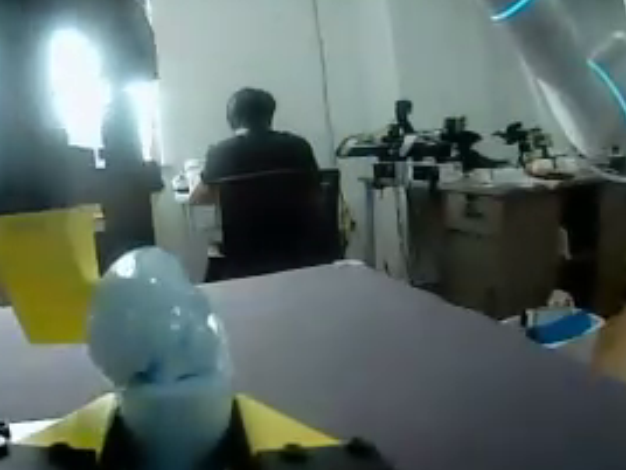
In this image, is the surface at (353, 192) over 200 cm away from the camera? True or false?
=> true
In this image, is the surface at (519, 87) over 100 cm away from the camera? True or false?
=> true
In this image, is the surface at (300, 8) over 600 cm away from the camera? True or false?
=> false
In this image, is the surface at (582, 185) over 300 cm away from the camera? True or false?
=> false
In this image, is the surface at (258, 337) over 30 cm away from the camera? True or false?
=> true
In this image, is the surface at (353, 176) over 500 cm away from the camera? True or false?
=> false
